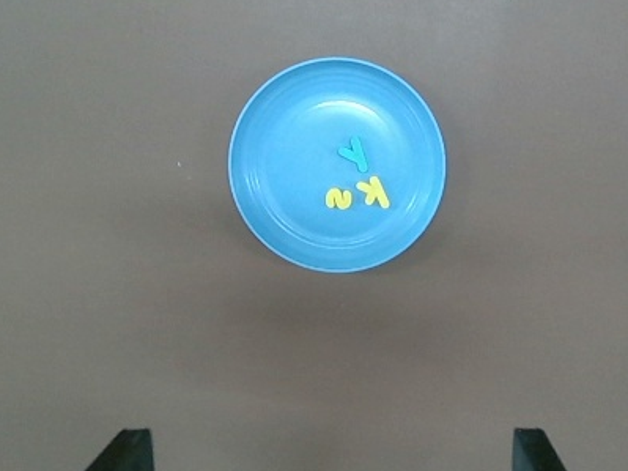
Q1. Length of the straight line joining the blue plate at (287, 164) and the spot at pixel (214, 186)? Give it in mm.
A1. 74 mm

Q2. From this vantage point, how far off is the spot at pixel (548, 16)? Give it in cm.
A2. 53.1 cm

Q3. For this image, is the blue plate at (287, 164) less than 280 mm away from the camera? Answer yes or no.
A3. no

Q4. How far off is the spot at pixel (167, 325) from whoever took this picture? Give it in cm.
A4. 63.3 cm

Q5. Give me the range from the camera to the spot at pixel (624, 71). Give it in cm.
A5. 53.6 cm

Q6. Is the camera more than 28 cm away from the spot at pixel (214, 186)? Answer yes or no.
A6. yes

